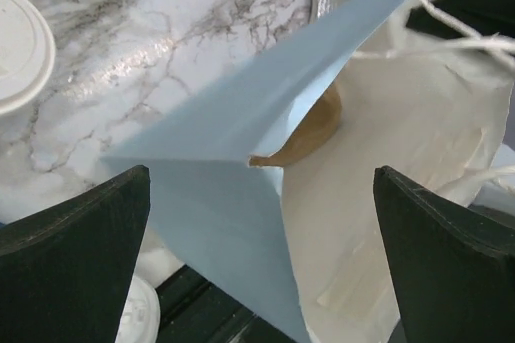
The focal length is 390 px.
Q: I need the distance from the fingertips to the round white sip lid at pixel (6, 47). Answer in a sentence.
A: The separation between the fingertips and the round white sip lid at pixel (6, 47) measures 19.4cm.
